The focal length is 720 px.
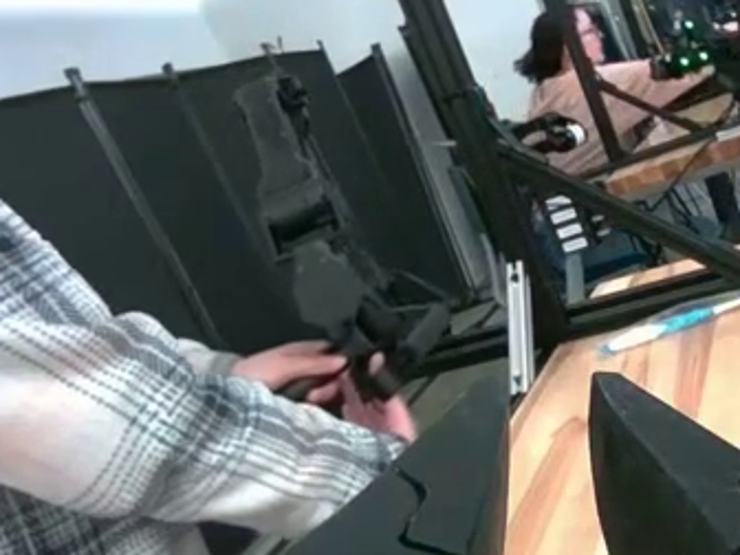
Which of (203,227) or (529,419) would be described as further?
(203,227)

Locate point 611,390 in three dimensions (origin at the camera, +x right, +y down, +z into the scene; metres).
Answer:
(0.033, 0.015, 0.093)

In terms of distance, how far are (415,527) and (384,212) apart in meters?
3.576

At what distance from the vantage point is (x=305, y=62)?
11.930 ft

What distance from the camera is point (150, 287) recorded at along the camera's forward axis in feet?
8.852

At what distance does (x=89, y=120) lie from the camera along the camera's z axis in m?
2.712

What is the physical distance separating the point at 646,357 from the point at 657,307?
103mm

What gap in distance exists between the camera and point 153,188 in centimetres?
283.3

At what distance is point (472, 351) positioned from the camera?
870 millimetres

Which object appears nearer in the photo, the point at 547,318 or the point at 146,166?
the point at 547,318

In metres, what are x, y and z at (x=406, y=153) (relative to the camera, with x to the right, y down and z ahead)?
(0.195, -0.615, 3.578)

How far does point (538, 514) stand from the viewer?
0.492 meters

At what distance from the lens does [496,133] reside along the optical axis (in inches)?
29.58

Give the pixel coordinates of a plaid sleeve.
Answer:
(34, 406)

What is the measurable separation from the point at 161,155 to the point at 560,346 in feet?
7.882

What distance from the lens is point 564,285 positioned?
88.6cm

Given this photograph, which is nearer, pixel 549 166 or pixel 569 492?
pixel 569 492

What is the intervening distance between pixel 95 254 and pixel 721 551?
2.677 metres
